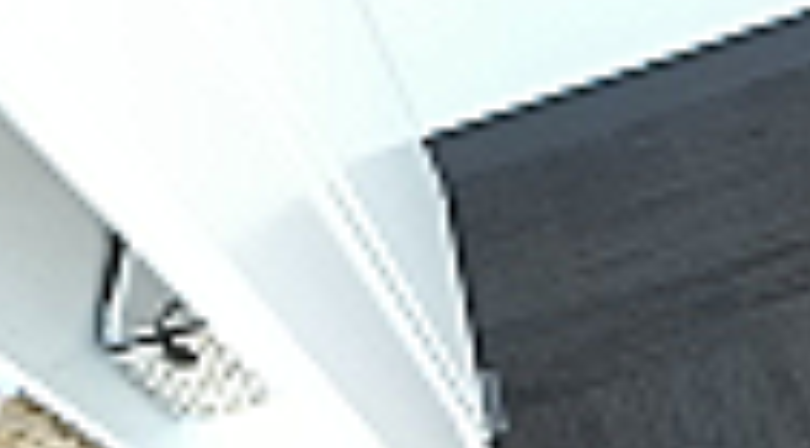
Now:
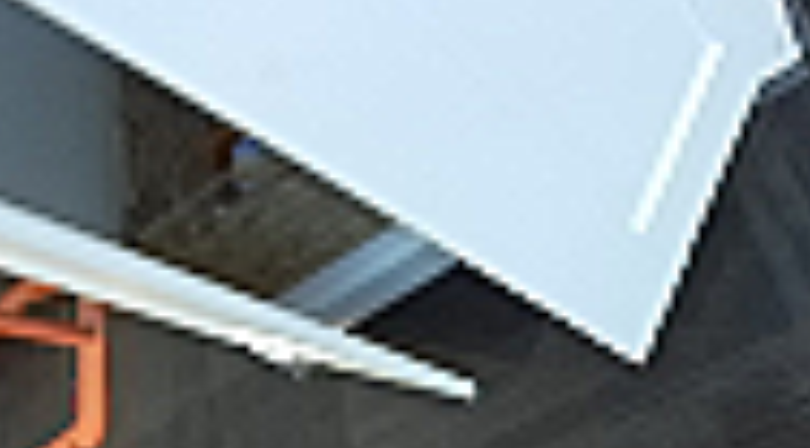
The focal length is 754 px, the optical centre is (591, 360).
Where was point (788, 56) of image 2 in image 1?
[480, 427]
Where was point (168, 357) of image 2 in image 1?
out of view
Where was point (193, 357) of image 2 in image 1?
out of view
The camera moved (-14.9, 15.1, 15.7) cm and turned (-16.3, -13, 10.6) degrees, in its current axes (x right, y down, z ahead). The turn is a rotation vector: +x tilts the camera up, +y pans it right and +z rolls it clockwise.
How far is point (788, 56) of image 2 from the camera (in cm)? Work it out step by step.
In image 1: (480, 427)
Lens distortion: small
Corrected for the turn = (480, 427) rotated by (16.3, 13, -10.6) degrees = (646, 215)
Shift in y = 215 - 56 = 159 px
Pixels from centre = 215 - 360 = -145 px
Depth = (focal length · move down - pixels from centre · move ahead) / shift = (754 · 15.1 - (-145) · 15.7) / 159 = (11385.4 - (-2276.5)) / 159 = 13661.9 / 159 = 85.9 cm
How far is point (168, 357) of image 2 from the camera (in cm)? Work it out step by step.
In image 1: out of view, so can't triangulate
Estimated depth ≈ 122.8 cm
